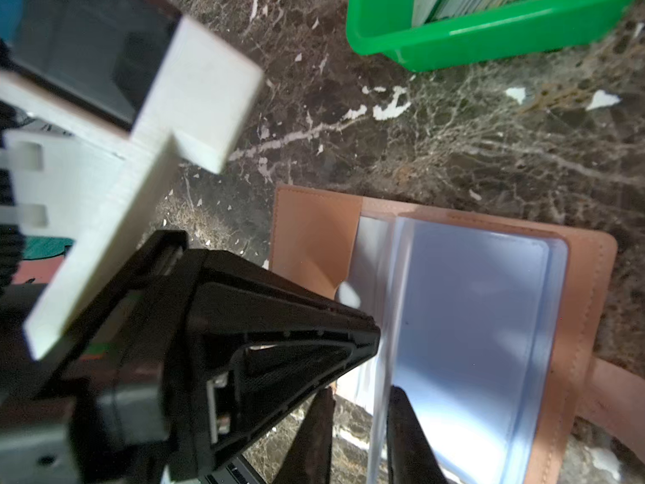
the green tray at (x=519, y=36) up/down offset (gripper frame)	4.0 inches up.
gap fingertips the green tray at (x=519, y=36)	5.1 inches.
